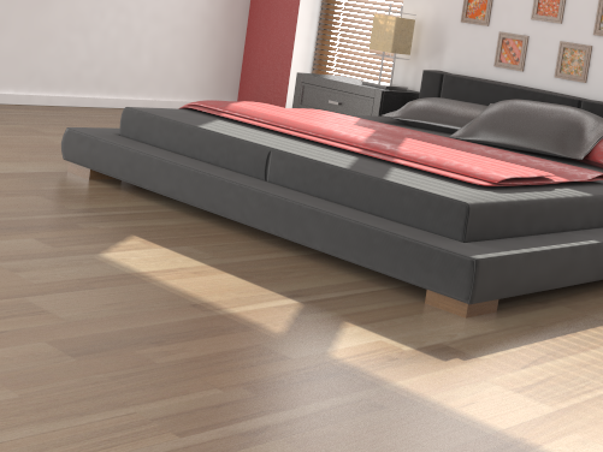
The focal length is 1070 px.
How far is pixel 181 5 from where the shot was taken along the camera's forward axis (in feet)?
23.4

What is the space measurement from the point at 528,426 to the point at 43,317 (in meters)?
1.20

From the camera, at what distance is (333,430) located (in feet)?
7.32

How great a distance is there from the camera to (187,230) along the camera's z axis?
151 inches

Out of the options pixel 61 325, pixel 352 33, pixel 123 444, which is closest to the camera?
pixel 123 444

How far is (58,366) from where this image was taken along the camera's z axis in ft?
7.92

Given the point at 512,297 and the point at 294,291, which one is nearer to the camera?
the point at 294,291

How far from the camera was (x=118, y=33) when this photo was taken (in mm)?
6862

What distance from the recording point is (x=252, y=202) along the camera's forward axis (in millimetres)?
3772

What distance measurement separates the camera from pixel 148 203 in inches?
165

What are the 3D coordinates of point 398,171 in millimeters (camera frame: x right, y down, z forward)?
(345, -194, 3778)

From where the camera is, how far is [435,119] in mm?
5264

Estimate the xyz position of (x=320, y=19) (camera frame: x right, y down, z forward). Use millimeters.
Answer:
(129, -1426, 7330)

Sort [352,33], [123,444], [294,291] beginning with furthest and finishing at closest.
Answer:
1. [352,33]
2. [294,291]
3. [123,444]

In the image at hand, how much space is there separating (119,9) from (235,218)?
338 centimetres

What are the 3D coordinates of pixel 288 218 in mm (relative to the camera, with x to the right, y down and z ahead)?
(-43, -28, 3646)

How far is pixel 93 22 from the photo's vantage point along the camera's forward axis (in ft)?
22.0

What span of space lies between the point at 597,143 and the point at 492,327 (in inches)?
77.0

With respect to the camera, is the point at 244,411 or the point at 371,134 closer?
the point at 244,411

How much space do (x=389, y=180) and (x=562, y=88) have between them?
8.02 feet

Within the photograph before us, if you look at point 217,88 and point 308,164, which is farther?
point 217,88

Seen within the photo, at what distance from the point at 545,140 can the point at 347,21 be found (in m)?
2.66

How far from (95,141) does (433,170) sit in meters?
1.46
